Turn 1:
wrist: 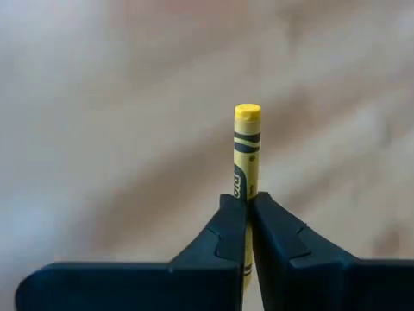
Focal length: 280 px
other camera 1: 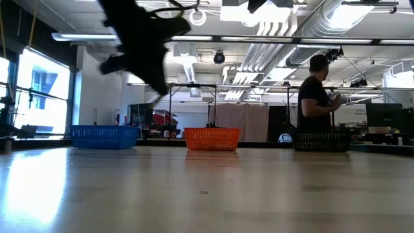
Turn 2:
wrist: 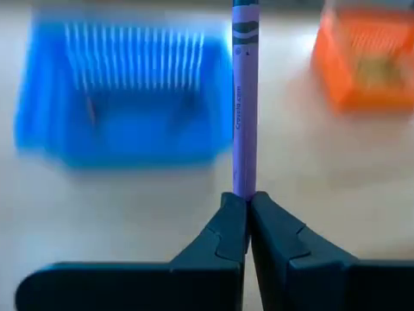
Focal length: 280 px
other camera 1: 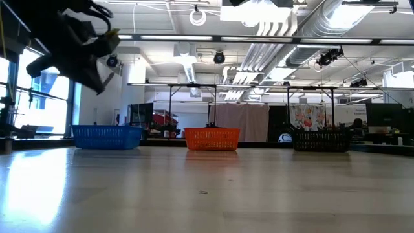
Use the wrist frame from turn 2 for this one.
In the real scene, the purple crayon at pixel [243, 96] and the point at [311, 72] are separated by 26.7 centimeters, point to point.
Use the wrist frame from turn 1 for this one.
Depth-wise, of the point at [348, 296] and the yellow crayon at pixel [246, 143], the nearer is the point at [348, 296].
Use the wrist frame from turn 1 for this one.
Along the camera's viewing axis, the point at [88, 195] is 19.6 centimeters out.
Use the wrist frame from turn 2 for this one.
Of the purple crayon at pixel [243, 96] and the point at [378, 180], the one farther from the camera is the point at [378, 180].
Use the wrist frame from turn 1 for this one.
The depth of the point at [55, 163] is 19.7 centimeters.
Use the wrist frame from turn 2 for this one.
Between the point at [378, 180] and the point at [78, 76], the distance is 30.9 centimeters.
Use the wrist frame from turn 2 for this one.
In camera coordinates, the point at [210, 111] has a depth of 26.7 centimeters.
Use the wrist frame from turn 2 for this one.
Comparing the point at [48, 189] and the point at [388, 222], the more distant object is the point at [388, 222].
